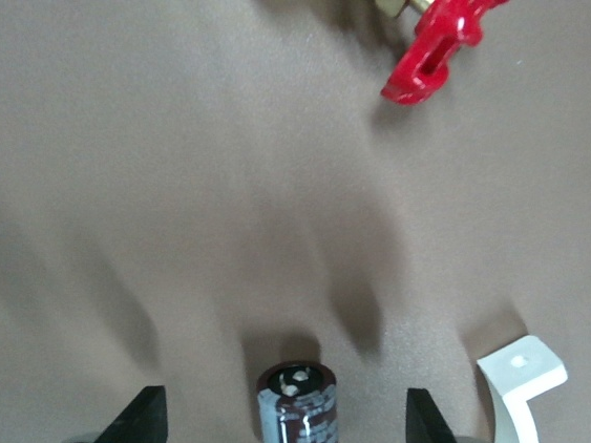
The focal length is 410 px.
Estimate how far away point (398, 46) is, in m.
0.138
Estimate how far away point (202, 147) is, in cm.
14.4
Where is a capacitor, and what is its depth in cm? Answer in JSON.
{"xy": [298, 388], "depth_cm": 14.7}
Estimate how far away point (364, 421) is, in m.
0.178
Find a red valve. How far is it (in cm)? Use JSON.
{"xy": [449, 23], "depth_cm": 9.8}
